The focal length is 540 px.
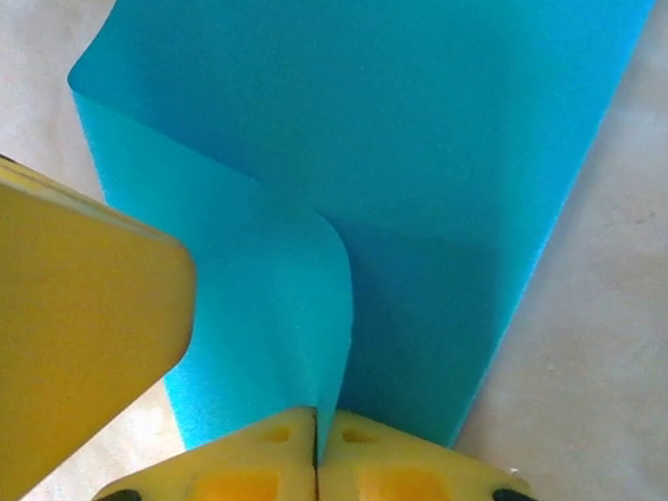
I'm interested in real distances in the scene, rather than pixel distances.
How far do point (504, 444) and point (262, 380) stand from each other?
43 mm

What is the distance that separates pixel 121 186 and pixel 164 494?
7.0 cm

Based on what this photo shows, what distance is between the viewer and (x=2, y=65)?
13.8cm

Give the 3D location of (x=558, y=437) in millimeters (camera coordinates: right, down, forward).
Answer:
(31, 26, 76)

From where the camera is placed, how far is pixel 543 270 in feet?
0.246

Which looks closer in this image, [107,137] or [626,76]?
[626,76]

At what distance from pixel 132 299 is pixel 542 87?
59 millimetres

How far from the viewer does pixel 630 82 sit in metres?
0.067

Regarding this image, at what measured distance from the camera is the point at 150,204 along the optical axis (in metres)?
0.109

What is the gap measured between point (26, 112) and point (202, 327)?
0.080m

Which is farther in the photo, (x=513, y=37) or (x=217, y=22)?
(x=217, y=22)

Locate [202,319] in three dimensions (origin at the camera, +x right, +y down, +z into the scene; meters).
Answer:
(-0.026, 0.014, 0.104)

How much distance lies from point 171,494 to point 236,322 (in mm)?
40

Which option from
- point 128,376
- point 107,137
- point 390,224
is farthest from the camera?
point 107,137

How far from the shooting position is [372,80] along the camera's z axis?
83mm

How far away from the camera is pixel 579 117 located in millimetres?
70

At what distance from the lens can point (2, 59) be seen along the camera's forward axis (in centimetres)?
13.8

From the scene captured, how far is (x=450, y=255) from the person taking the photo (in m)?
0.080

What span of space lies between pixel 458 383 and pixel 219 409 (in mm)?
48

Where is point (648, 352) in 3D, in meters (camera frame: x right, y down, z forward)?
(0.040, 0.013, 0.070)

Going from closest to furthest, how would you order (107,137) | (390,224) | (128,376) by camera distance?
1. (128,376)
2. (390,224)
3. (107,137)

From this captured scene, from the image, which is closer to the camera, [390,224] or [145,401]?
[390,224]

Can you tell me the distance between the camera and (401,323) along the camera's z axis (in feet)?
0.278
